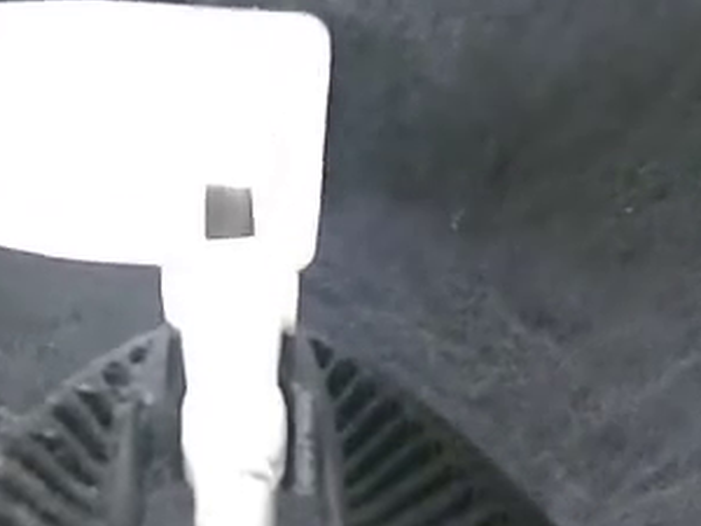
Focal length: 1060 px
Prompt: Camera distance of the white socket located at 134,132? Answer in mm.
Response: The camera is 127 mm from the white socket located at 134,132.

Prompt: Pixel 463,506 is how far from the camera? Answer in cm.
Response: It's roughly 10.1 cm from the lens.

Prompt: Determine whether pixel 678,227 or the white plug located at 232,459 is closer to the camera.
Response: The white plug located at 232,459, it seems.

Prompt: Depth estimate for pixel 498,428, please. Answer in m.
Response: Roughly 0.181 m.

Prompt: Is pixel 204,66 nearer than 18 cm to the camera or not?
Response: yep

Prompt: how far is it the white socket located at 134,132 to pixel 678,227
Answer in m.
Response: Looks like 0.078 m.

